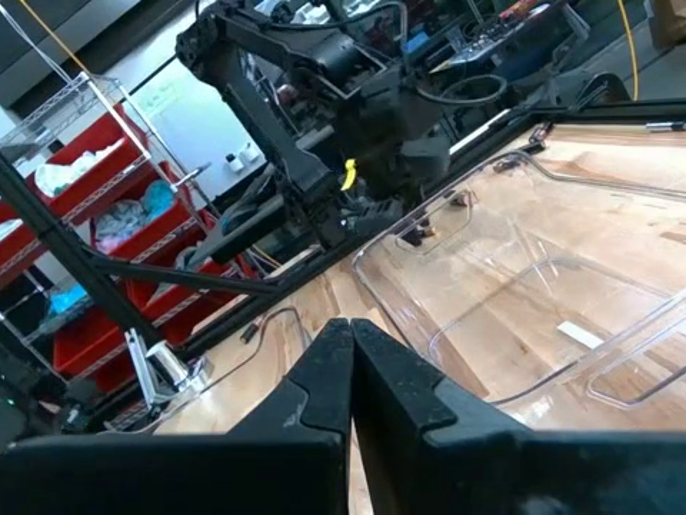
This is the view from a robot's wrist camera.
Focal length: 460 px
The spot at column 343, row 261 appears at a camera distance of 750mm.
Between the spot at column 220, row 422 and the spot at column 140, row 113, the lens is nearest to the spot at column 220, row 422.
Seen from the camera, of the spot at column 152, row 431 and the spot at column 560, row 30 the further one is the spot at column 560, row 30.
Between the spot at column 140, row 113 and the spot at column 179, row 459, the distance is 2801mm.
Of the spot at column 179, row 459 and the spot at column 122, row 173, the camera is farther from the spot at column 122, row 173.
The spot at column 220, row 422 and the spot at column 122, row 173 are 2036mm apart.
